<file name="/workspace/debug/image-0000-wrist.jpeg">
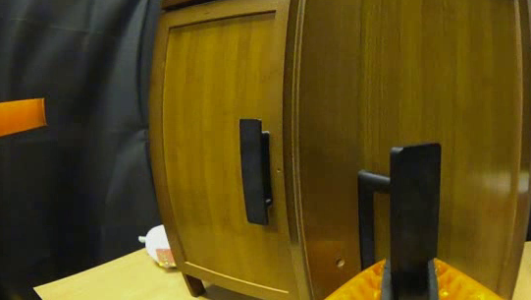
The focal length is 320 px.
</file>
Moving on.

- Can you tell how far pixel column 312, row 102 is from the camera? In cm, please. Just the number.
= 14.1
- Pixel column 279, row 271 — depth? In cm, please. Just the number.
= 48.8
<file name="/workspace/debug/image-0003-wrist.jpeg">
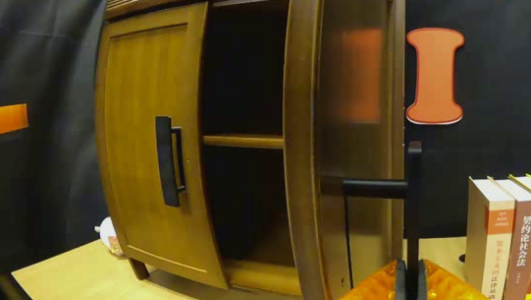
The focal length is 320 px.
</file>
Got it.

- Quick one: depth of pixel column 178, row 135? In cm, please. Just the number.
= 51.6
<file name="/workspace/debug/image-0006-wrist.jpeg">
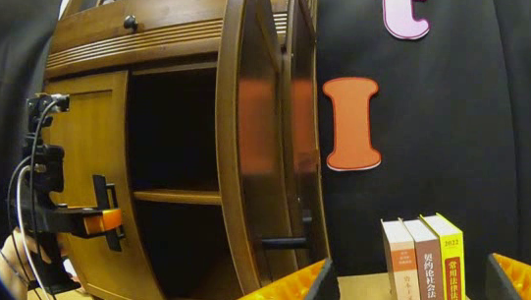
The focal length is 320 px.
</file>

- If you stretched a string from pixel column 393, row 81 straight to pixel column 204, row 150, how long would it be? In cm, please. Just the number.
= 67.2
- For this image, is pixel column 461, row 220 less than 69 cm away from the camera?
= No.
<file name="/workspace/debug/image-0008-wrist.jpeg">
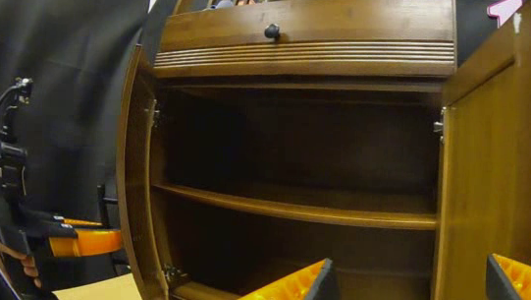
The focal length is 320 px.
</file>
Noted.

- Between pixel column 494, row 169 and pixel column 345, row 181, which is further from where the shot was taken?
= pixel column 345, row 181
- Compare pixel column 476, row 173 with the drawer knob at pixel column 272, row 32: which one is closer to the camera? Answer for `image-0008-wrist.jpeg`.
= pixel column 476, row 173
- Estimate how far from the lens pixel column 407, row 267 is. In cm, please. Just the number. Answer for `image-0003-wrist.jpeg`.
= 12.0
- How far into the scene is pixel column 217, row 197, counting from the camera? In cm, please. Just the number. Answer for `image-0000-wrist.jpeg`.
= 51.5
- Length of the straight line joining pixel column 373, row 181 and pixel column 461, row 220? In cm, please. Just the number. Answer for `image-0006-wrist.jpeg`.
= 35.3
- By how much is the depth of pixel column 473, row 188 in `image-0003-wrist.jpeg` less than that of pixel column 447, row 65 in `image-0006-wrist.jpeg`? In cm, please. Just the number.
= 40.1
